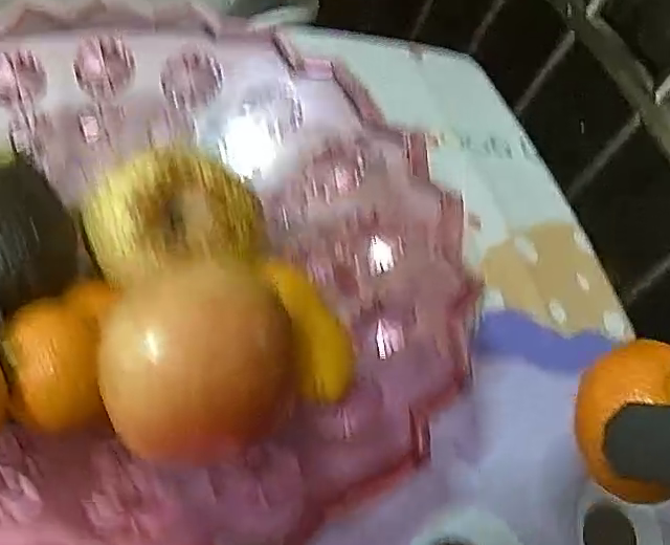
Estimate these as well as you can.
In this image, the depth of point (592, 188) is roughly 57 centimeters.
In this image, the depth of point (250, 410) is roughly 18 centimeters.
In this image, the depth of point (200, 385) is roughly 17 centimeters.
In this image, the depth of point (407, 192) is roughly 28 centimeters.
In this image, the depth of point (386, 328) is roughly 25 centimeters.
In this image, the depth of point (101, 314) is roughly 21 centimeters.
